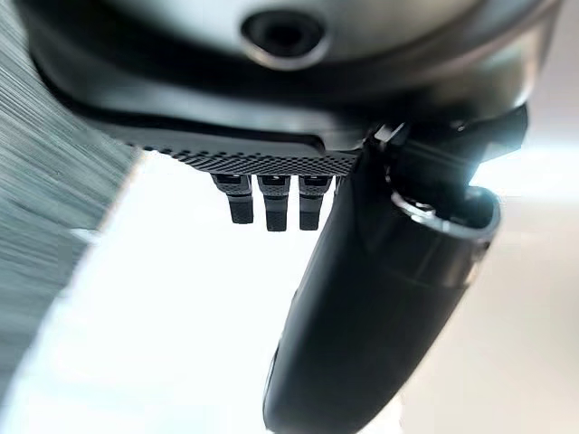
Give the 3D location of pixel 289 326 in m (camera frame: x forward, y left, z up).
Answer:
(0.075, 0.004, -0.027)

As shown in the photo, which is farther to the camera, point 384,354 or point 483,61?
point 384,354

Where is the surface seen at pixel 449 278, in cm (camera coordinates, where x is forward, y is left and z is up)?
(5.4, -2.9, -1.0)

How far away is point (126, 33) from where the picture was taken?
4.4 cm

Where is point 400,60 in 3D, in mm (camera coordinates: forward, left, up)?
(44, -16, 27)

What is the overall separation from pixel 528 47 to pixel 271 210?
5.32 inches

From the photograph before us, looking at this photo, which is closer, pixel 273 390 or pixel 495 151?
pixel 495 151

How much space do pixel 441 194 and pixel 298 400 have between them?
66 mm

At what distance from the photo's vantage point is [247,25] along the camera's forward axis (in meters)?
0.042

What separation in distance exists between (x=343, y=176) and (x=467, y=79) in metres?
0.049

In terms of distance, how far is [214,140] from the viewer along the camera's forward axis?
0.206ft

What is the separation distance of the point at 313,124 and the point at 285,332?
55mm

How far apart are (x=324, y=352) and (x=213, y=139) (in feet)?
0.186

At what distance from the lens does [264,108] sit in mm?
52

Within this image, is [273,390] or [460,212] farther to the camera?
[273,390]

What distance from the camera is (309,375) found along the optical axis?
71mm

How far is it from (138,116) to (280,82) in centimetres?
3.1

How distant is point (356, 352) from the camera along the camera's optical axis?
0.210ft

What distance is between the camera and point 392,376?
67 mm

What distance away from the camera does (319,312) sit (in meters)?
0.064

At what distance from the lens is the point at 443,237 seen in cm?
5.1
